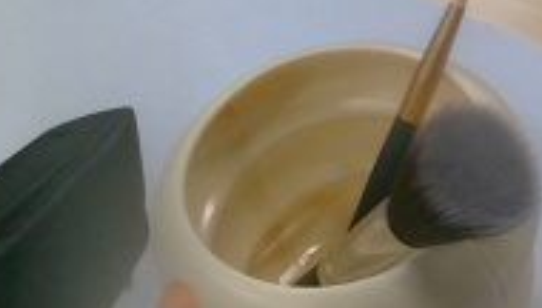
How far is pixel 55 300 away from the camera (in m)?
0.074

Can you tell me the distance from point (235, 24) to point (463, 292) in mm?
271

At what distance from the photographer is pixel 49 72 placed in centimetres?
38.6

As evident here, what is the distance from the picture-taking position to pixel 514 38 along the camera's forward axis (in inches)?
12.09

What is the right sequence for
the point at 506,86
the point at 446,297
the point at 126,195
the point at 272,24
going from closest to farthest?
the point at 126,195 < the point at 446,297 < the point at 506,86 < the point at 272,24

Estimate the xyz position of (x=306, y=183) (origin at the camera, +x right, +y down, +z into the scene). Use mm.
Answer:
(13, 10, 213)

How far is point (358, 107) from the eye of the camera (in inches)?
7.76

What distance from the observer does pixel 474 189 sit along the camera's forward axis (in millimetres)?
106

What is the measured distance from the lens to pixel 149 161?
0.316m

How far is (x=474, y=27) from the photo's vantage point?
0.320 m

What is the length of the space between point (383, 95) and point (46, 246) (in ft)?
0.443

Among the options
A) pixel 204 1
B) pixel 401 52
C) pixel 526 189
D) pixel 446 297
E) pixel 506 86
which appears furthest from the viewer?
pixel 204 1

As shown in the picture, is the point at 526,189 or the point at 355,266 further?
the point at 355,266

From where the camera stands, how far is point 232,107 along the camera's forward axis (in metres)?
0.183

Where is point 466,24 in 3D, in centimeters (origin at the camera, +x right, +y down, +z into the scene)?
(10.7, -7.1, 32.3)

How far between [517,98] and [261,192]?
0.145 m

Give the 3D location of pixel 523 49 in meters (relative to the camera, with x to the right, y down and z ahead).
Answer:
(0.130, -0.053, 0.300)

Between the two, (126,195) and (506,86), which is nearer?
(126,195)

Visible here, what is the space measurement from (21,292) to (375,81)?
13.6cm

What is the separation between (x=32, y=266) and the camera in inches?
2.72

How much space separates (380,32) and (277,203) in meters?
0.160

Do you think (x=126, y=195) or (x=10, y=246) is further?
(x=126, y=195)

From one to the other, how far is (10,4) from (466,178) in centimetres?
41.9
